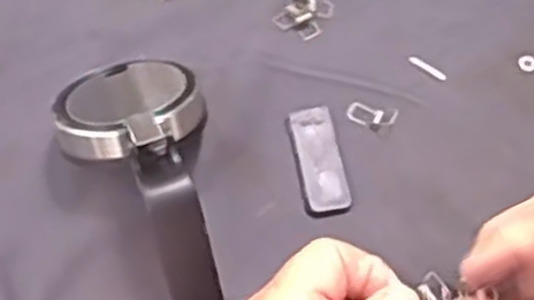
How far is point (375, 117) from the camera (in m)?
0.430
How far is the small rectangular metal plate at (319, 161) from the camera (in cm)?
41.6
